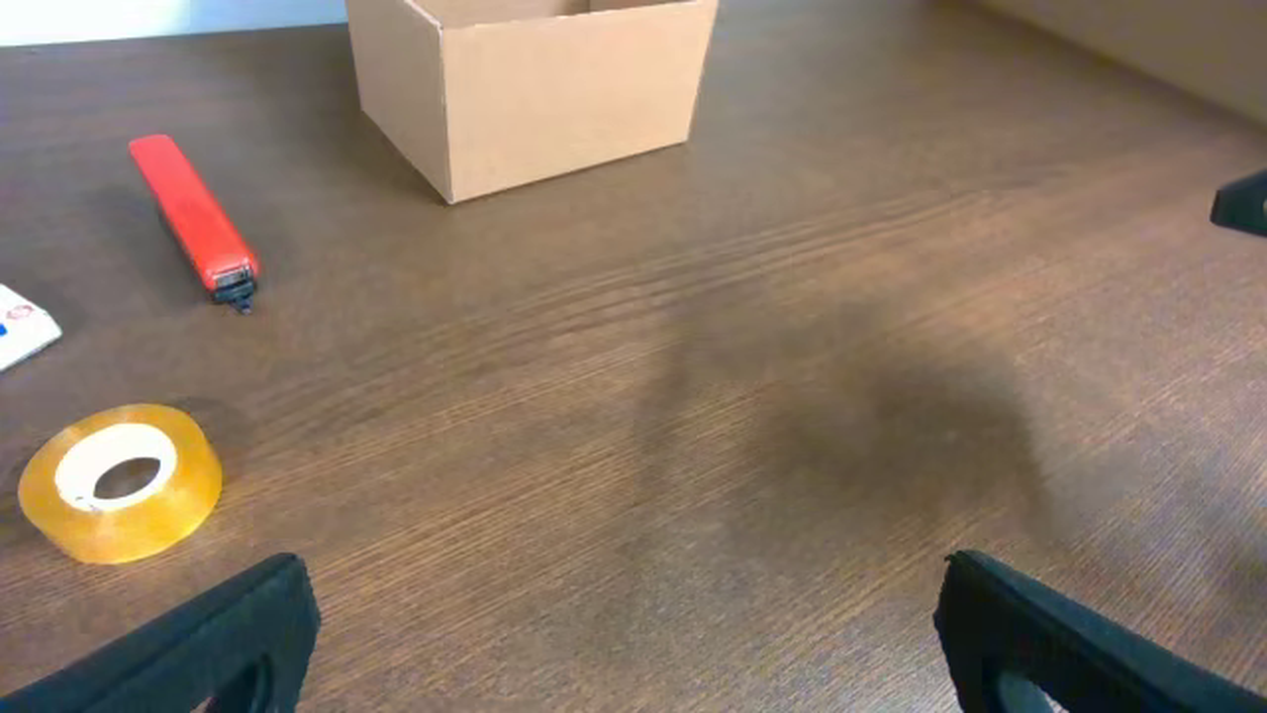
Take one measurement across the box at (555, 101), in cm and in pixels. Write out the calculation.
True span: about 22.5 cm
Opposite edges: (361, 101), (693, 101)
Span in the image = 693 - 361 = 332 px
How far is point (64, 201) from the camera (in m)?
0.338
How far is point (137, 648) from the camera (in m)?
0.066
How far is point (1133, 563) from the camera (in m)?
0.275
